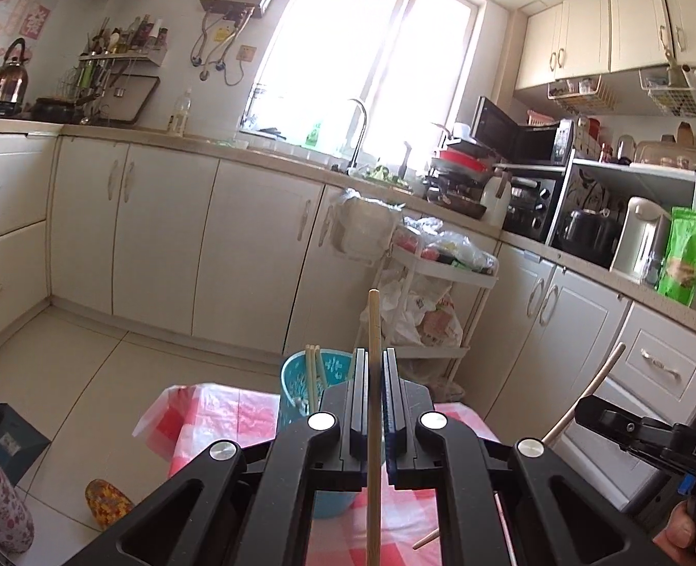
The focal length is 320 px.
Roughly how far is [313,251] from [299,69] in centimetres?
106.2

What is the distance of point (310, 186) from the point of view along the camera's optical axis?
101.3 cm

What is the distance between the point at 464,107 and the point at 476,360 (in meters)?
1.355

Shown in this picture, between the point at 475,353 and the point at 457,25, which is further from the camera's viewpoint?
the point at 457,25

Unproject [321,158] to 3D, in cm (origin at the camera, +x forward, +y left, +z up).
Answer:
(149.2, 13.7, 61.9)

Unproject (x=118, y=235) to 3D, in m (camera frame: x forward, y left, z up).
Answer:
(0.924, 0.843, 0.168)

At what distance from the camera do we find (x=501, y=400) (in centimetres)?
100.8

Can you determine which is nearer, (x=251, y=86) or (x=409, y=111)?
(x=251, y=86)

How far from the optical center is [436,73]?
1.509 m

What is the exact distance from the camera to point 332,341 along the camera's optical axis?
3.990 feet

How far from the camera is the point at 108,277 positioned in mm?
964

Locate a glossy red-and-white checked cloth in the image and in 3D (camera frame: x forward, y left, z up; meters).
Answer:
[408, 526], at (0.285, -0.065, -0.285)

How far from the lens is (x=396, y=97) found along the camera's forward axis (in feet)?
5.000

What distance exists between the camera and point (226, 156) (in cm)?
92.6

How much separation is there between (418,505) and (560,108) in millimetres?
1904

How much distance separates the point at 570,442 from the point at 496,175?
3.763 ft

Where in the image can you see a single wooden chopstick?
(373, 407)

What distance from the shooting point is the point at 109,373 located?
827mm

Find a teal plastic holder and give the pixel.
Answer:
(303, 392)

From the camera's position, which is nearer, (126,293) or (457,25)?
(126,293)
